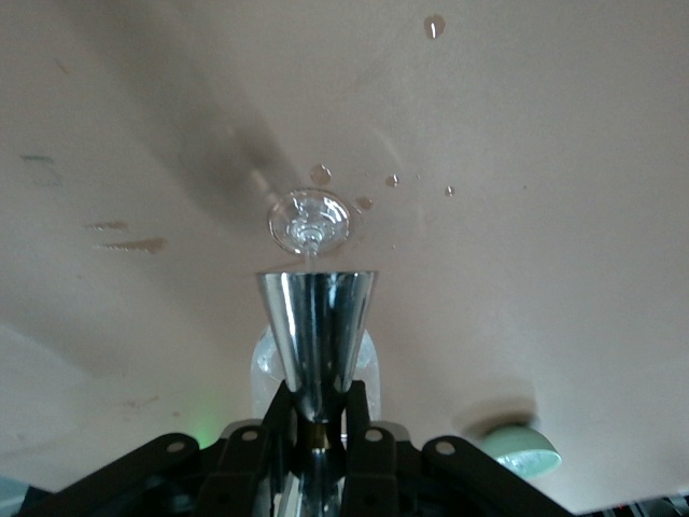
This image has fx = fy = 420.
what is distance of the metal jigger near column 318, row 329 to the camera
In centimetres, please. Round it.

About 13 centimetres.

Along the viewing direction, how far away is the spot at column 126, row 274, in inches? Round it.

15 inches or so.

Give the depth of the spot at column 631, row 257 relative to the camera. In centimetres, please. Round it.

Maybe 42 centimetres.

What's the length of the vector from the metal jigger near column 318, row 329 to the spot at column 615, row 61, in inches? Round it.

roughly 11 inches

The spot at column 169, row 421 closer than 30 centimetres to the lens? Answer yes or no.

no

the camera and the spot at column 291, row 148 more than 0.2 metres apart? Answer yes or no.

yes

